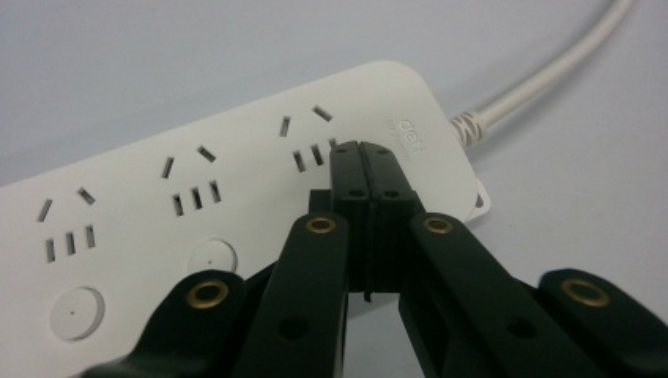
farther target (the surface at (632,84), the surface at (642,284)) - the surface at (632,84)
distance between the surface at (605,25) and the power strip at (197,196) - 7 inches
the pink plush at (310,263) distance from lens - not in view
